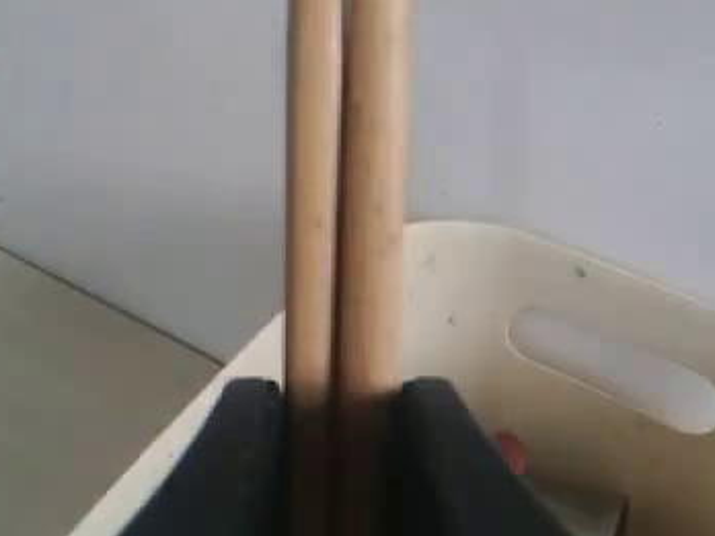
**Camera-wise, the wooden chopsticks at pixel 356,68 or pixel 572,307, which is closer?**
Should be the wooden chopsticks at pixel 356,68.

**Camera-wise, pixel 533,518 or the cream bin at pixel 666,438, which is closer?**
Should be pixel 533,518.

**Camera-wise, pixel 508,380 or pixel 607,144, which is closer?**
Should be pixel 607,144.

